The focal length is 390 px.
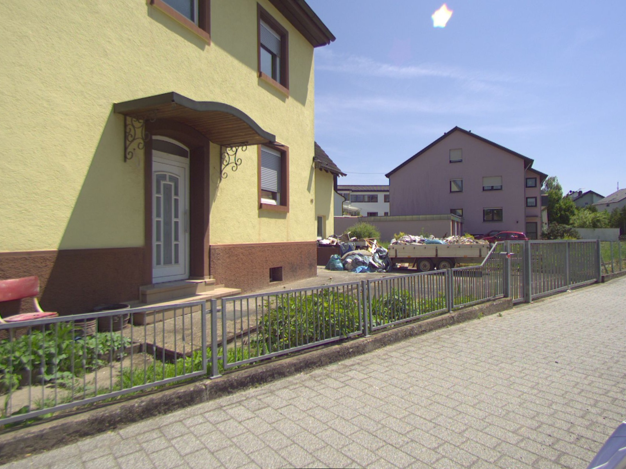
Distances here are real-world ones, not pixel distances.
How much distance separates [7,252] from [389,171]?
3818cm

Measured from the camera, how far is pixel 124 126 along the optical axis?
551cm

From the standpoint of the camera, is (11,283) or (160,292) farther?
(160,292)

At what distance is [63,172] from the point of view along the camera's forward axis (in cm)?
478

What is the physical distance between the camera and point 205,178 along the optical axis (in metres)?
6.95

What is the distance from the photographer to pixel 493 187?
36.1m

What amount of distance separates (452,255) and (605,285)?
4579mm

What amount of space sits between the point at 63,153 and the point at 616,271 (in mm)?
14673

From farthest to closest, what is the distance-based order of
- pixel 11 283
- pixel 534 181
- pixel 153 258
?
pixel 534 181 > pixel 153 258 > pixel 11 283

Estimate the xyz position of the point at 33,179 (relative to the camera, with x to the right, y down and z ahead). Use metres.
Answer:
(-3.16, -0.61, 4.48)

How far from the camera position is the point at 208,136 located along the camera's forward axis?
22.7 feet

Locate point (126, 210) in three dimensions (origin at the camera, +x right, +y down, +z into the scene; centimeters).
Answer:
(-263, -33, 555)

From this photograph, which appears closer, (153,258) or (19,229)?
(19,229)

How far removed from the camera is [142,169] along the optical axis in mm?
5785

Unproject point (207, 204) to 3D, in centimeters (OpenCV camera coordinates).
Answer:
(-188, -51, 697)

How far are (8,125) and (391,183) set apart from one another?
3812 cm

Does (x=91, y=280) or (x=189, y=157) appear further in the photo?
(x=189, y=157)

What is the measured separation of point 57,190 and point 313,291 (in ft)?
16.0

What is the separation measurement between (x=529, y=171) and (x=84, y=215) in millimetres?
41915

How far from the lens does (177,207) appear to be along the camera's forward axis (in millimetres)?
6770

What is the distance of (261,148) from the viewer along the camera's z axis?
8601mm

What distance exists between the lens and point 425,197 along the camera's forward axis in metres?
38.8

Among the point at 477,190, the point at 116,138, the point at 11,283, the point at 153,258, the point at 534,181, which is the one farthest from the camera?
the point at 534,181
